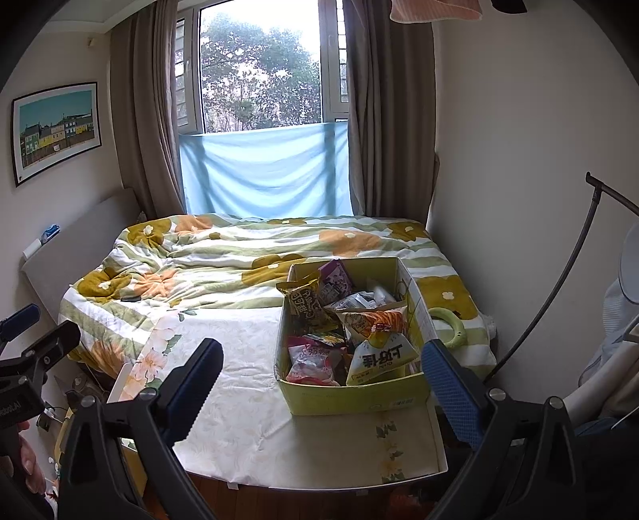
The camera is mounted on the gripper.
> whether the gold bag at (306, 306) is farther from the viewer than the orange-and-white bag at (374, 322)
yes
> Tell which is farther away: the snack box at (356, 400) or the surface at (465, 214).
the surface at (465, 214)
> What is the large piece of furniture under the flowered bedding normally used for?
sleeping on
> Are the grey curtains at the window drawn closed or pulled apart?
pulled apart
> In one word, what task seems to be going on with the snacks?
packing
